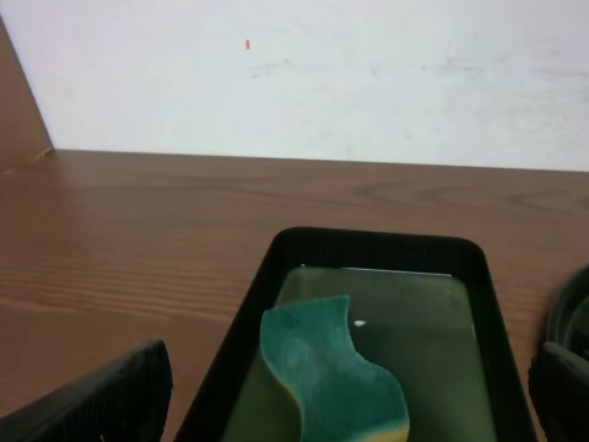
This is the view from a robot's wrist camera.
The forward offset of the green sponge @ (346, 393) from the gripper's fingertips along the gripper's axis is 0.10 m.
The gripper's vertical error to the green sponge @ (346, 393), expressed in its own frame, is 0.12 m down.
